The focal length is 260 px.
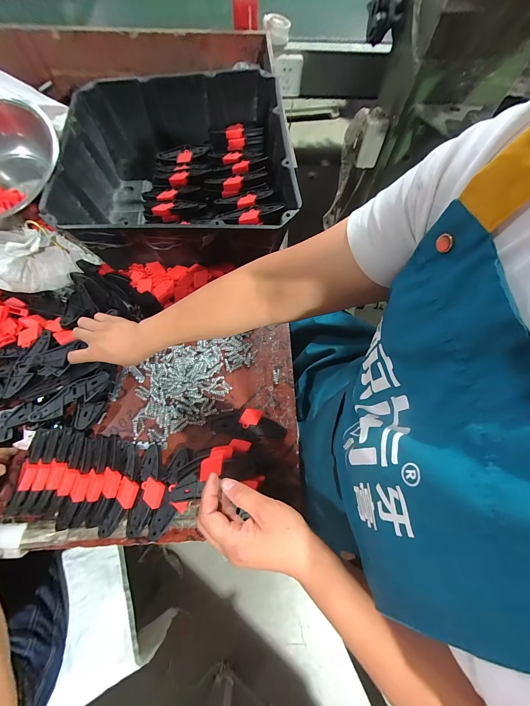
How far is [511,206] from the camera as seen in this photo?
0.153 m

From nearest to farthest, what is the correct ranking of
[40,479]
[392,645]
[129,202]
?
1. [392,645]
2. [40,479]
3. [129,202]

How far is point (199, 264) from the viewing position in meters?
0.560

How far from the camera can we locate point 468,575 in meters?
0.131

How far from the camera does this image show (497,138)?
16.3 centimetres

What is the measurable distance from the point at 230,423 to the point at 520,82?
0.847 m

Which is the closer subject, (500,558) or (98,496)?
(500,558)

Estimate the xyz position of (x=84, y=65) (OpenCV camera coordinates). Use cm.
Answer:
(-54.3, -86.8, 79.8)

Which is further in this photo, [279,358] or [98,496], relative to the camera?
[279,358]

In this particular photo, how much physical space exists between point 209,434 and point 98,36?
1096 mm

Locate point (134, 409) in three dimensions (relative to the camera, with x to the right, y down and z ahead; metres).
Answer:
(-0.231, 0.100, 0.467)

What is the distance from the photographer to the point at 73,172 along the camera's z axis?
541mm

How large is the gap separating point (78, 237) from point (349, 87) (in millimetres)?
912

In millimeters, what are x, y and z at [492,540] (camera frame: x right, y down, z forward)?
(105, 87, 123)

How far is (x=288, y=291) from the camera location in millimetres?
304

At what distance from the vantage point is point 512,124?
159mm

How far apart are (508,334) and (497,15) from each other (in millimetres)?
645

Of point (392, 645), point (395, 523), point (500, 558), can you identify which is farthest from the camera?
point (392, 645)

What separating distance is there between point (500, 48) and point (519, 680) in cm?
81.7

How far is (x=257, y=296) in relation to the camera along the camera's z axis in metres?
0.327

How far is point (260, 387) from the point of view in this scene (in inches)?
19.24

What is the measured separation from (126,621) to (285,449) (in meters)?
0.516

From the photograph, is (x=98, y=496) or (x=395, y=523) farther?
(x=98, y=496)
